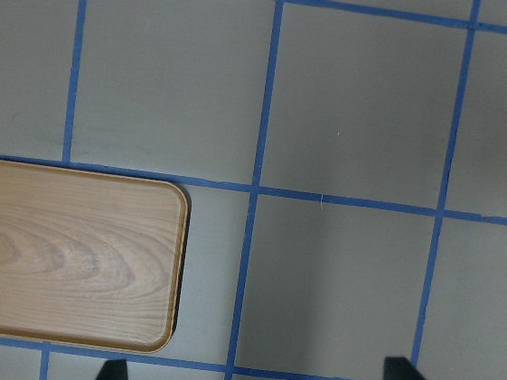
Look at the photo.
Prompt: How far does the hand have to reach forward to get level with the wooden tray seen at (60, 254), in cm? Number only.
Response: 37.6

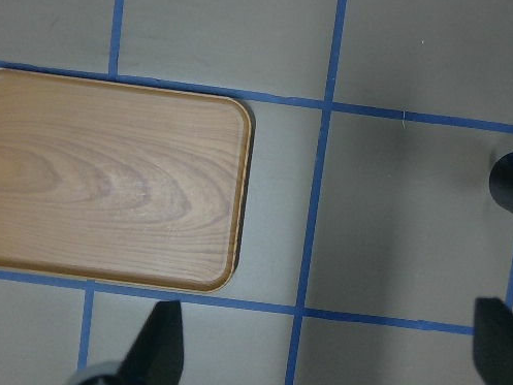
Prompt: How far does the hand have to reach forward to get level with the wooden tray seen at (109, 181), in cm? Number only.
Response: 37.7

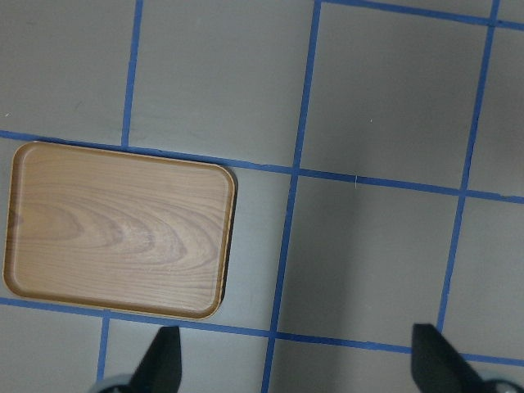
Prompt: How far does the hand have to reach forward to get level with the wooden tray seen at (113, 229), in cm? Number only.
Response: 37.7

